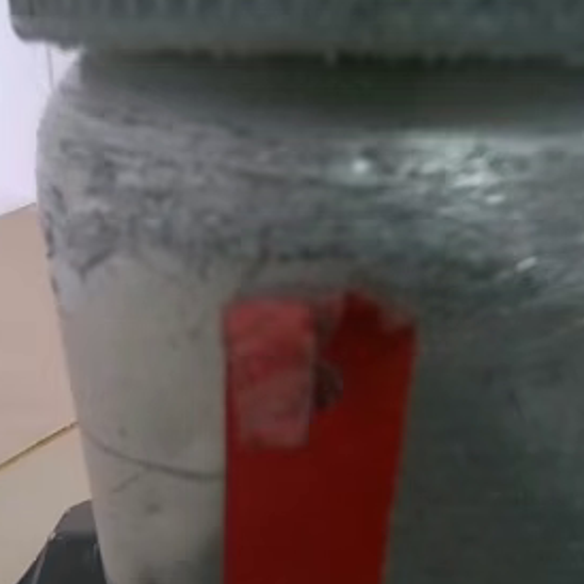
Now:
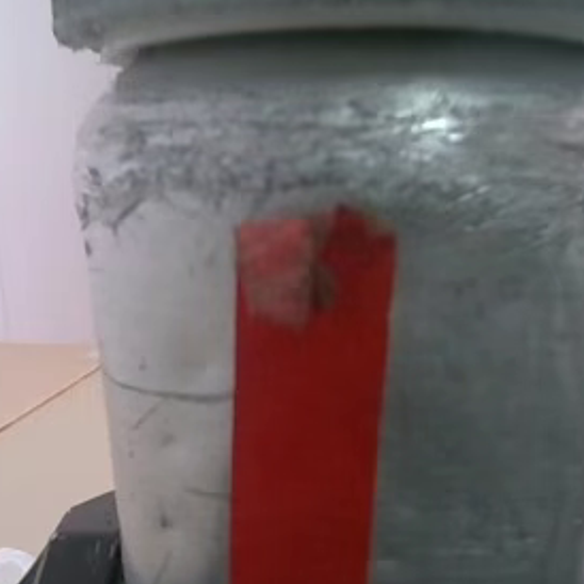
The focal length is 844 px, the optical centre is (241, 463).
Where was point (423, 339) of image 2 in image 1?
moved
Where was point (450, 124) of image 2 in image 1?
moved
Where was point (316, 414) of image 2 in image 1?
moved
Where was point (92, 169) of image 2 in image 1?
moved
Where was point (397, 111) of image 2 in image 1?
moved
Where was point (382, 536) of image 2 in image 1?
moved
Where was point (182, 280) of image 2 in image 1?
moved
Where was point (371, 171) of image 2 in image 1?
moved
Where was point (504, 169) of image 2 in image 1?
moved
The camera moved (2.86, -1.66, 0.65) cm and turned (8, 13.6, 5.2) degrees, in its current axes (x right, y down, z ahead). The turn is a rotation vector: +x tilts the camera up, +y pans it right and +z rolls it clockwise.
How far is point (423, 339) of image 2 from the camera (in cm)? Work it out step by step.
Same point in image 1: it moved, so can't triangulate
Depth ≈ 5.5 cm
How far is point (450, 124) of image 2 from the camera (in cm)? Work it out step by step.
Same point in image 1: it moved, so can't triangulate
Depth ≈ 5.4 cm
